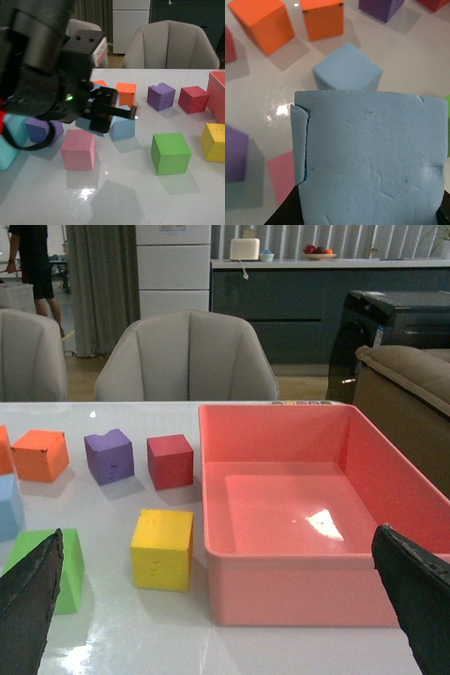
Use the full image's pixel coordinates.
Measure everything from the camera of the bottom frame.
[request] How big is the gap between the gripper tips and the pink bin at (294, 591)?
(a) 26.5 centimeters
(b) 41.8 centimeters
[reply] (a) 26.5 centimeters
